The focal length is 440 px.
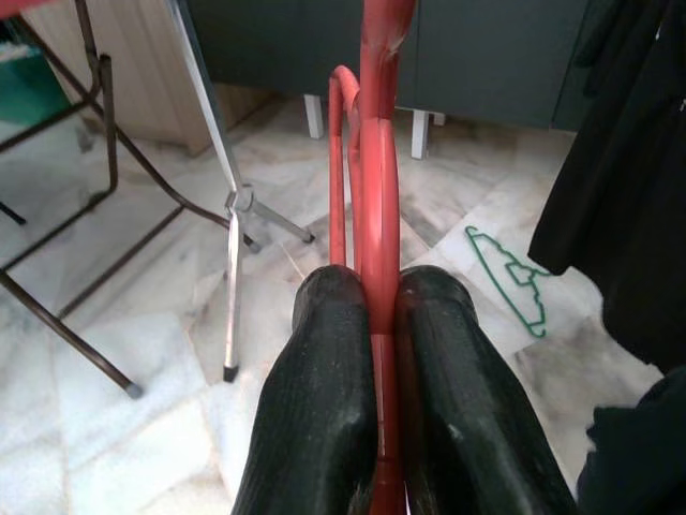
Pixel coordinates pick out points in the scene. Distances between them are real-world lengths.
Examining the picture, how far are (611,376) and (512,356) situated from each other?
0.596 feet

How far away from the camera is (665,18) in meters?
0.500

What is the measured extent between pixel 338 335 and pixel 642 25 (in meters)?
0.652

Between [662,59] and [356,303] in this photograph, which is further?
[662,59]

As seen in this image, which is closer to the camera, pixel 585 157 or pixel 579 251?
pixel 585 157

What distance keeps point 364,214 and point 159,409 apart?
89.5 cm

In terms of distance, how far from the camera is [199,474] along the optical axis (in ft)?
2.498

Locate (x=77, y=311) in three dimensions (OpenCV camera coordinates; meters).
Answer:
(-0.644, 0.131, 1.029)

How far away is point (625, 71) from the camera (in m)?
0.565

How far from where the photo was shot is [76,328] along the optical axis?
3.256ft

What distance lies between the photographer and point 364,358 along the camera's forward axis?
0.211 feet

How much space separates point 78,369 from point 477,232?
982 millimetres

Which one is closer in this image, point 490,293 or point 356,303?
point 356,303

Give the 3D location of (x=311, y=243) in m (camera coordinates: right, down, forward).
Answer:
(-0.097, -0.036, 1.152)

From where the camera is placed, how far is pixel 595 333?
0.901m

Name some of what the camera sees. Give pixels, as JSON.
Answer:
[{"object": "green hanger", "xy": [512, 276]}]

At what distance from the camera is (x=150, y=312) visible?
3.324 feet

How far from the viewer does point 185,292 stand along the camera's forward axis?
3.456ft
